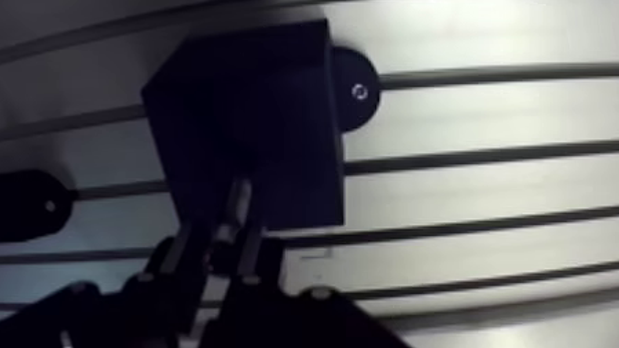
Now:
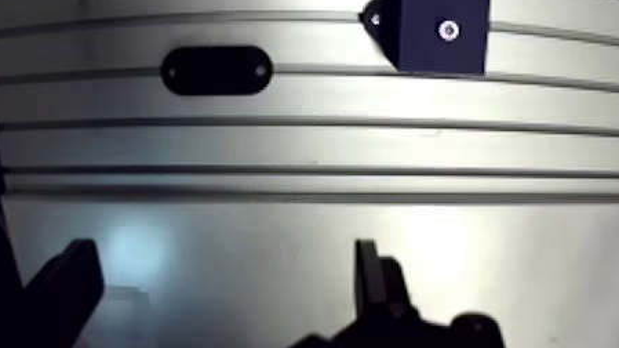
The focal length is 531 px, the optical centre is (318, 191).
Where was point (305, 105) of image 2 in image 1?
[126, 234]
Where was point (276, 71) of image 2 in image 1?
[77, 197]
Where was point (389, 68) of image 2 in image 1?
hidden
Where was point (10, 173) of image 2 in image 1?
out of view
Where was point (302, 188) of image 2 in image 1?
hidden
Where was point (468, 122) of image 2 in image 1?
[377, 229]
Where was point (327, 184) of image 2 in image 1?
hidden
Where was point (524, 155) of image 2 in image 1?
[479, 262]
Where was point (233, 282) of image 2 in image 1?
out of view
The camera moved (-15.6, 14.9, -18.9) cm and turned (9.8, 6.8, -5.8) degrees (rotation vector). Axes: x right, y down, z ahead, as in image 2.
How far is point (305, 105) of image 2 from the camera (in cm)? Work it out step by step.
In image 1: (126, 234)
Lens distortion: too large to triangulate
Depth ≈ 49.5 cm
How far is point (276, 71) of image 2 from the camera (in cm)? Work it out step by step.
In image 1: (77, 197)
Lens distortion: too large to triangulate
Depth ≈ 48.6 cm
